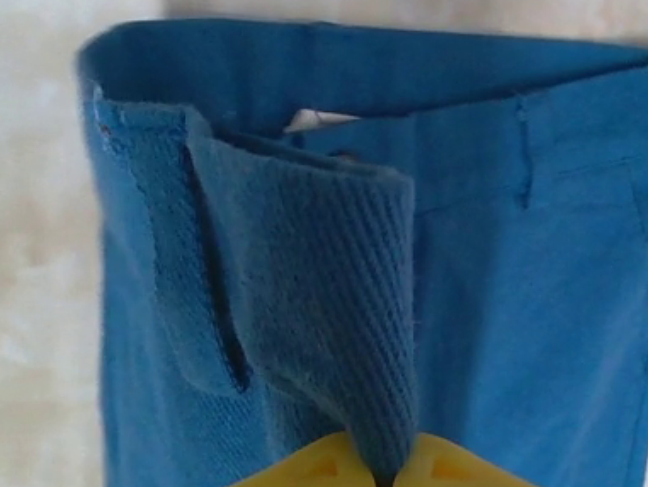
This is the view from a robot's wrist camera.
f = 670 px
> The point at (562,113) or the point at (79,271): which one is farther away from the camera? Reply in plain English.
The point at (562,113) is farther.
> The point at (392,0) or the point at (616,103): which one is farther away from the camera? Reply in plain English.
The point at (616,103) is farther.
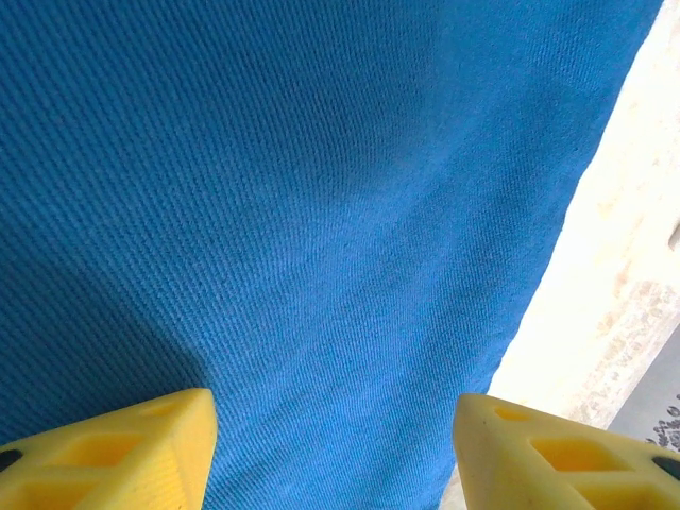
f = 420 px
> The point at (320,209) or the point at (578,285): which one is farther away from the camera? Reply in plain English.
The point at (578,285) is farther.
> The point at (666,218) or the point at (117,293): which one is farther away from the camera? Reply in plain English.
The point at (666,218) is farther.
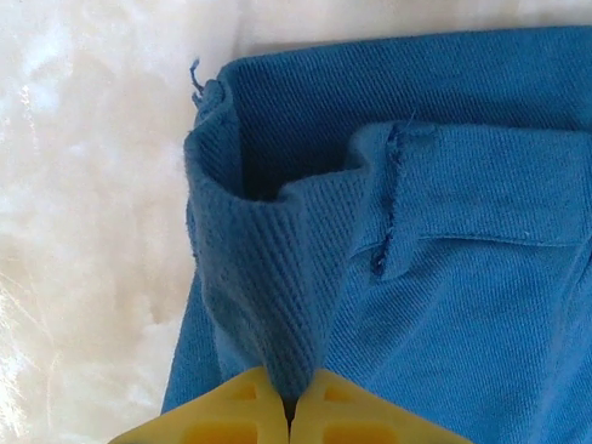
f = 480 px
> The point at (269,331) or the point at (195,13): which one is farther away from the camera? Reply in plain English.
The point at (195,13) is farther.
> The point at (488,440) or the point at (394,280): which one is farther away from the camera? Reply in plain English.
The point at (488,440) is farther.
